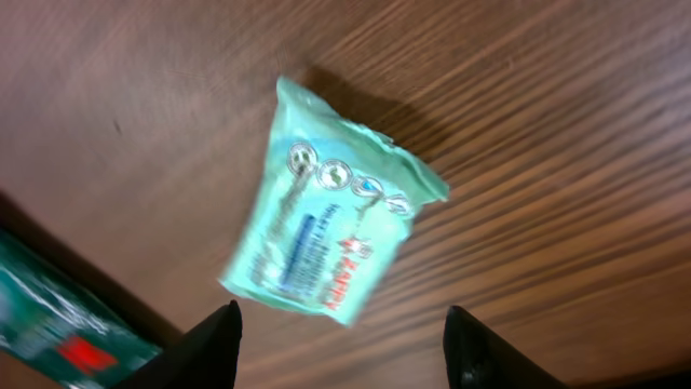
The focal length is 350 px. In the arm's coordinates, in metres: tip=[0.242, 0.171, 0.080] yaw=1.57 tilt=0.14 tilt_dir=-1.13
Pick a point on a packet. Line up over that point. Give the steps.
Packet: pixel (349, 187)
Spot straight below the gripper: (362, 204)
Error right in the image ≈ -0.006 m
Error up in the image ≈ 0.008 m
Image right, in the arm's axes = (cos(yaw), sin(yaw)) = (cos(1.57), sin(1.57)) = (0.001, 1.000)
Image up, in the arm's axes = (-sin(yaw), cos(yaw)) = (-1.000, 0.001)
Move = error right × image right + error up × image up = -0.006 × (0.001, 1.000) + 0.008 × (-1.000, 0.001) = (-0.008, -0.006) m
Goal = tip + move = (0.242, 0.171) + (-0.008, -0.006) = (0.234, 0.165) m
Distance to move = √((-0.008)² + (-0.006)²) = 0.010 m
Lined up already (within 0.02 m)? 0.010 < 0.02, so yes
